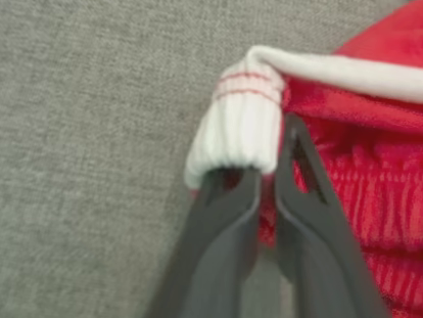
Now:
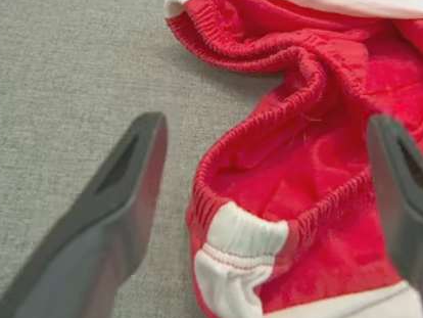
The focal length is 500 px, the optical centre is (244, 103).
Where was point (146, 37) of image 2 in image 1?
[131, 43]
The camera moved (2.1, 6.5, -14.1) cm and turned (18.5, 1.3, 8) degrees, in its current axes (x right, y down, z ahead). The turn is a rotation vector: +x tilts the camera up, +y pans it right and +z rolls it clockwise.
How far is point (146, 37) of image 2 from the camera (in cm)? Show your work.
In image 1: (131, 43)
Lens distortion: small
Without the rotation = (131, 43) rotated by (-18.5, -1.3, -8) degrees = (121, 224)
Parallax in y = 224 - 37 = 187 px
Pixels from centre = 224 - 103 = 121 px
Depth = (focal length * move down - pixels from centre * move ahead) / parallax = (500 * 6.5 - 121 * (-14.1)) / 187 = (3250 - (-1706.1)) / 187 = 4956.1 / 187 = 26.5 cm
